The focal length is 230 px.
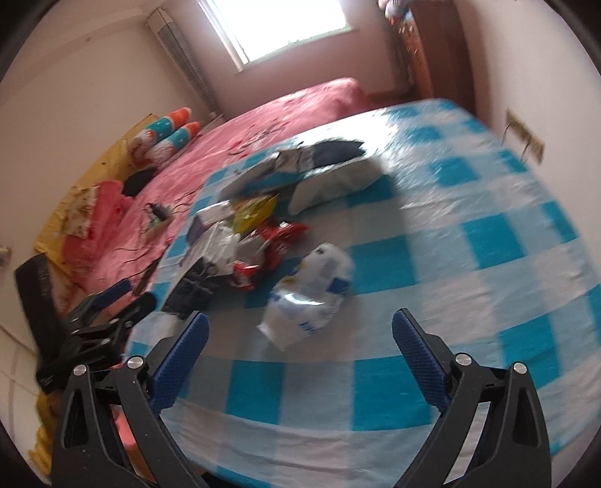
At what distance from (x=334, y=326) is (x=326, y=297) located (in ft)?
0.09

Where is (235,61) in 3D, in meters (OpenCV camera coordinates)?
(-0.796, -2.209, 1.981)

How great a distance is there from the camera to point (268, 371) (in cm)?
17.6

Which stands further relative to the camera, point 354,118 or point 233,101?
point 233,101

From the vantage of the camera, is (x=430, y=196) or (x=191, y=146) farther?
(x=191, y=146)

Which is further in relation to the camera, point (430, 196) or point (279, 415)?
point (430, 196)

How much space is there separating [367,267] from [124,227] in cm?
157.5

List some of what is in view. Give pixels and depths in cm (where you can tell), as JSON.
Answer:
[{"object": "wall socket", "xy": [524, 131]}, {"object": "red wrapper", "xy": [274, 240], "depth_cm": 24.4}]

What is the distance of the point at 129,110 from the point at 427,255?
9.543 feet

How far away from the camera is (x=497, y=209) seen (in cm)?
17.2

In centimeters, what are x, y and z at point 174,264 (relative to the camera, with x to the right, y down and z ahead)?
(-22.1, 2.7, 35.5)

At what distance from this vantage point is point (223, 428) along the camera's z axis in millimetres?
151

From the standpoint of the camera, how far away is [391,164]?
28.3 centimetres

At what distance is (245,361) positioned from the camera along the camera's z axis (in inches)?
7.49

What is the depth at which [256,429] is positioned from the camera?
143mm

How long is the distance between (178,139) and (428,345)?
230.4cm

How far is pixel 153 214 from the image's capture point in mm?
731

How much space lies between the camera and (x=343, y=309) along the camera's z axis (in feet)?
0.61
